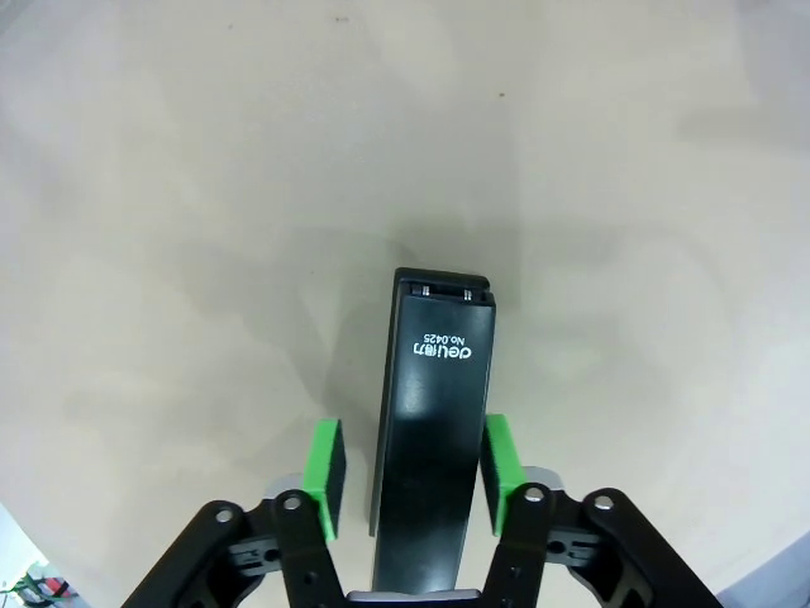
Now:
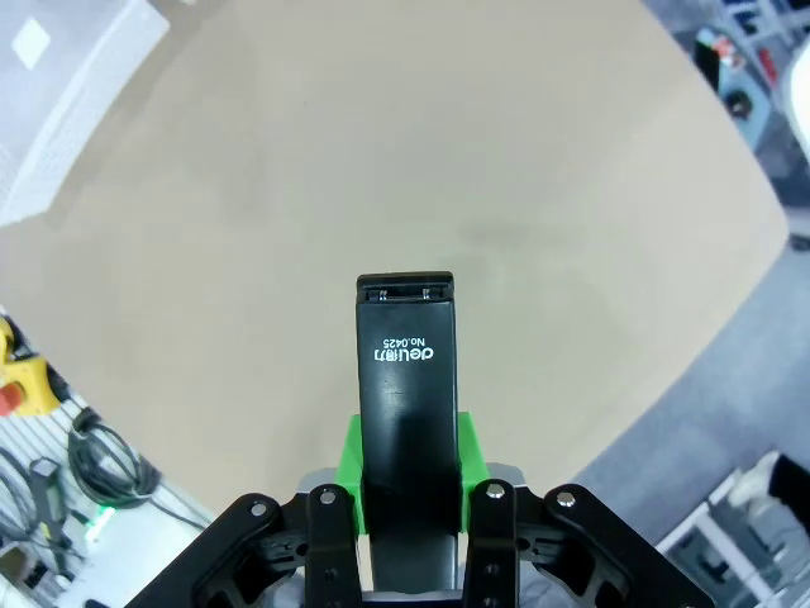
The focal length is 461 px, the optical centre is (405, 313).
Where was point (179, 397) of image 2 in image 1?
[15, 423]
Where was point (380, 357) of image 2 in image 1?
moved
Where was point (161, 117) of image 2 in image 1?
out of view
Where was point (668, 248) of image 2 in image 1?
[777, 470]
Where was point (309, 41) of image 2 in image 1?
out of view
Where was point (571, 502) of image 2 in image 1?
on the gripper
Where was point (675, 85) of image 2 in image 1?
out of view
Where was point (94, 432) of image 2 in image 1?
out of view
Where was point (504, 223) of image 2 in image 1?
[608, 382]
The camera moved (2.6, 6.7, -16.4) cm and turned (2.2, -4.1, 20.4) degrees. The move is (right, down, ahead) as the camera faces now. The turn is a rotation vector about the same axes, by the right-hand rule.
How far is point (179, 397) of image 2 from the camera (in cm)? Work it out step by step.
In image 1: (15, 423)
Lens distortion: too large to triangulate
Depth ≈ 35.9 cm
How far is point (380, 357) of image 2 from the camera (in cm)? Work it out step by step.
In image 1: it moved, so can't triangulate
Depth ≈ 11.8 cm
